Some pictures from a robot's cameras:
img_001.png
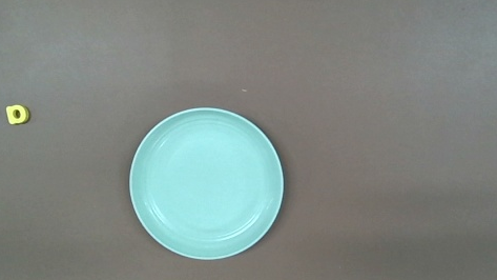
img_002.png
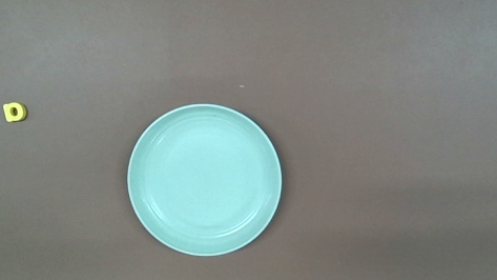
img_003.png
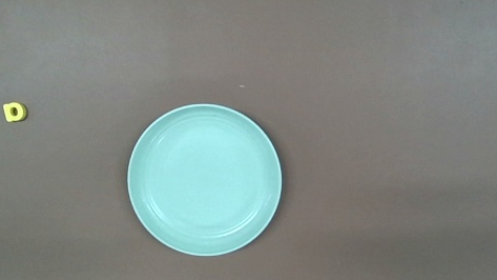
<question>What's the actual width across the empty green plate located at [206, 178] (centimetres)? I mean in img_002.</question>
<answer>about 20 cm</answer>
